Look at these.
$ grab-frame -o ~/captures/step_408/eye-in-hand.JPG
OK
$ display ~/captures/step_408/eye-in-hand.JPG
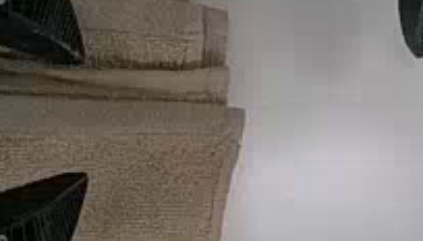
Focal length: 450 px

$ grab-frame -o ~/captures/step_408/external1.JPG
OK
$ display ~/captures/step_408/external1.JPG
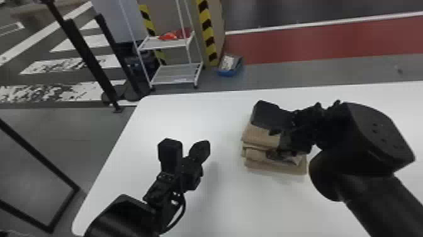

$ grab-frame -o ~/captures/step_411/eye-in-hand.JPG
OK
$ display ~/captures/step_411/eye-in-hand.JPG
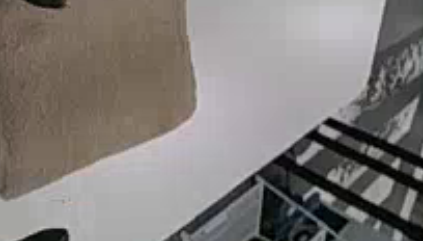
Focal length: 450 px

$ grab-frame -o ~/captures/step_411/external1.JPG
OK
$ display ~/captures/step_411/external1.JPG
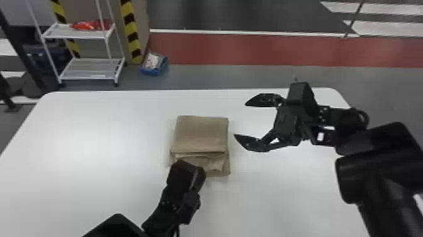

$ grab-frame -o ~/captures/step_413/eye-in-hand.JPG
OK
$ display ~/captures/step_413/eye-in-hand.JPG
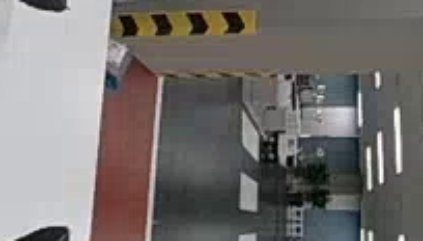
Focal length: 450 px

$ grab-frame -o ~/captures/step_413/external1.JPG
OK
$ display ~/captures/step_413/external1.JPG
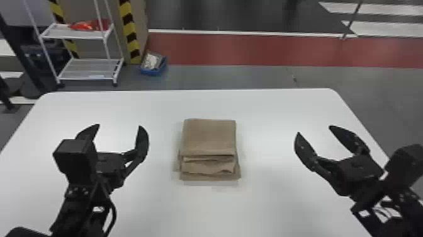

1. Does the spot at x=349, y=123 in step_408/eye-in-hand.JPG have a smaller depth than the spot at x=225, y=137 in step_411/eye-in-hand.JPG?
yep
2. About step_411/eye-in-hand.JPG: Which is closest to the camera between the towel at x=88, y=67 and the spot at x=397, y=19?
towel at x=88, y=67
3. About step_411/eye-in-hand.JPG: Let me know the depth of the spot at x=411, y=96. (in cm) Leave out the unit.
411.7
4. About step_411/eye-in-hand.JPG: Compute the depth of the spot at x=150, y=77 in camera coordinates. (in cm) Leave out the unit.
38.0
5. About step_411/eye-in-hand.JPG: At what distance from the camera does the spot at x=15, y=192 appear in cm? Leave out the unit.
32.4
